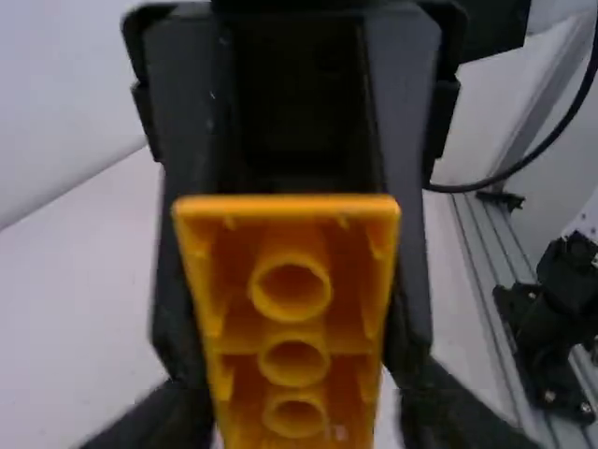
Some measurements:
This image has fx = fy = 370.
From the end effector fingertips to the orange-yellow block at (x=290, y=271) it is 1.6 inches.
